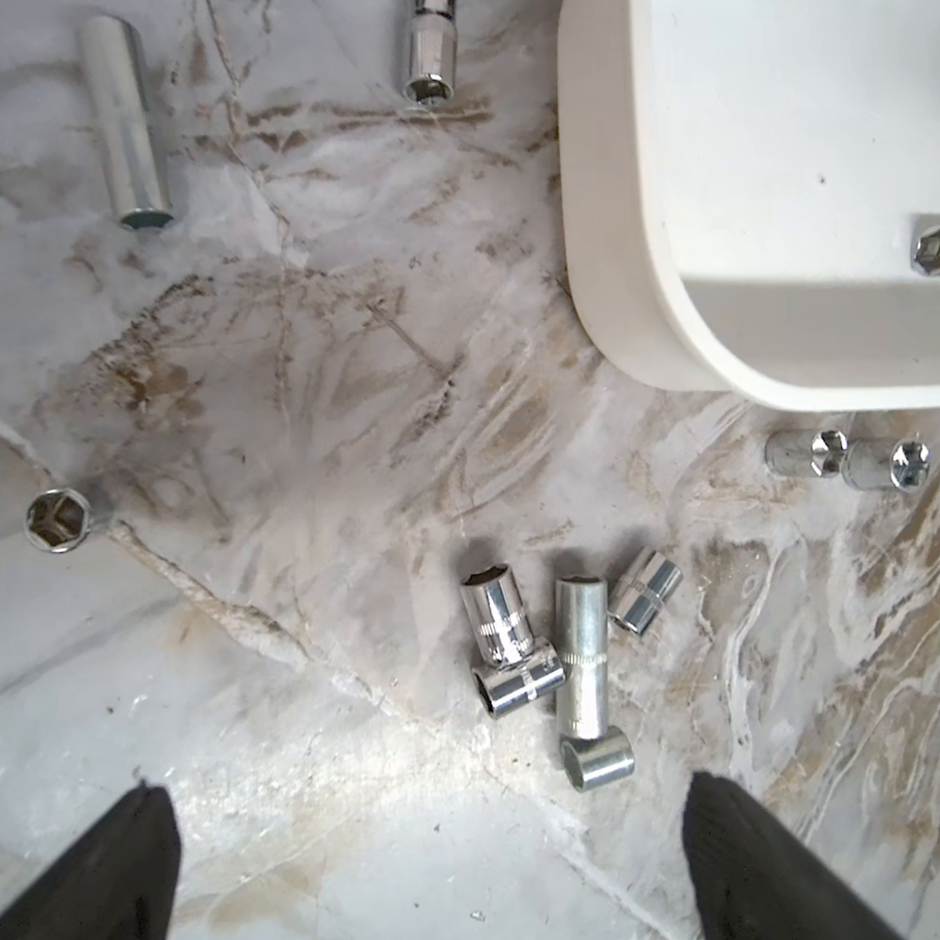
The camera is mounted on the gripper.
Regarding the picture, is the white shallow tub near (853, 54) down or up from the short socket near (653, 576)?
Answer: up
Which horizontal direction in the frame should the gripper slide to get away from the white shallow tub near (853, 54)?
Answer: left
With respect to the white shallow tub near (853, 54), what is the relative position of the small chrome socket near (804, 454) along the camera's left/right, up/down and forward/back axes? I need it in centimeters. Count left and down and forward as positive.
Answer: +2.9, +14.4, -1.6
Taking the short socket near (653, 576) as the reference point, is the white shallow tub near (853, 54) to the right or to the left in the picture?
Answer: right
